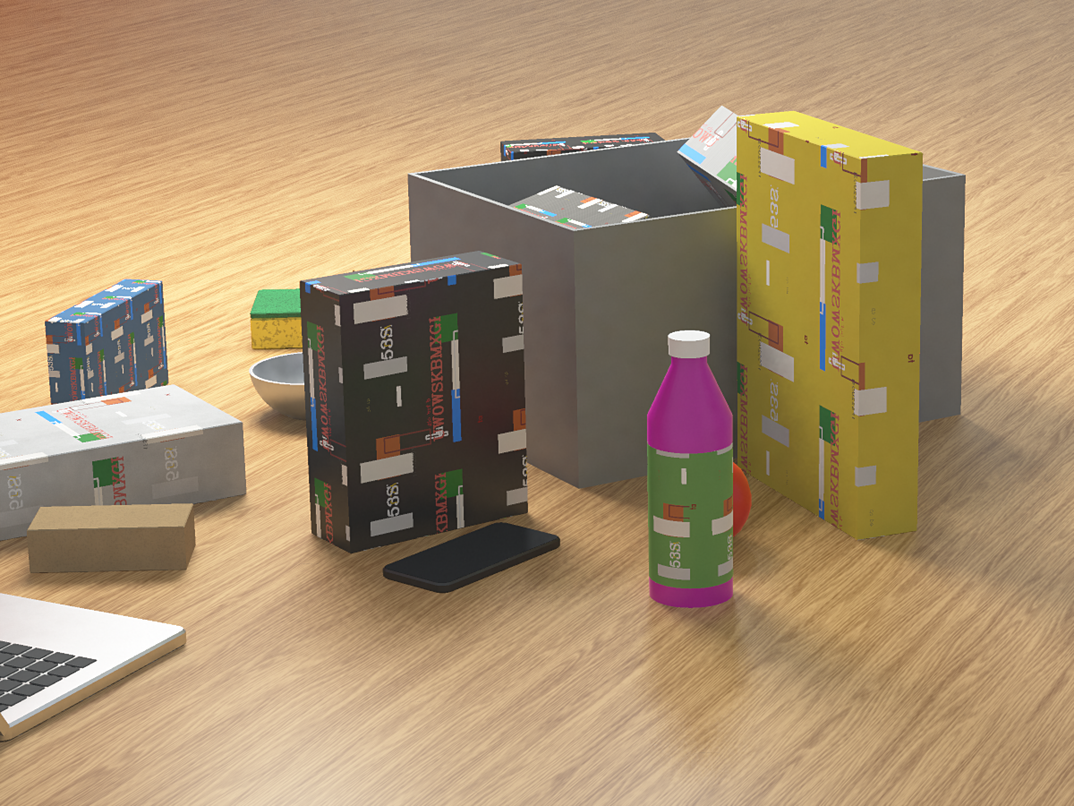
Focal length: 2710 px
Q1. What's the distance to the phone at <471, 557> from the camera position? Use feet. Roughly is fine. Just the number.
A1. 7

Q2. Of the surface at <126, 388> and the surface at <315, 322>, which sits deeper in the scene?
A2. surface at <126, 388>

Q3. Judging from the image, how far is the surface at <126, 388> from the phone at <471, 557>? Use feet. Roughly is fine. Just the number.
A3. 2

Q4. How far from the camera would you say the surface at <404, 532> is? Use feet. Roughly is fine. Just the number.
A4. 7

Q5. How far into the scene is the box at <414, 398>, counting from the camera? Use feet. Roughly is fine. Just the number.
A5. 7

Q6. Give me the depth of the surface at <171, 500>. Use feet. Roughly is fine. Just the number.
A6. 7

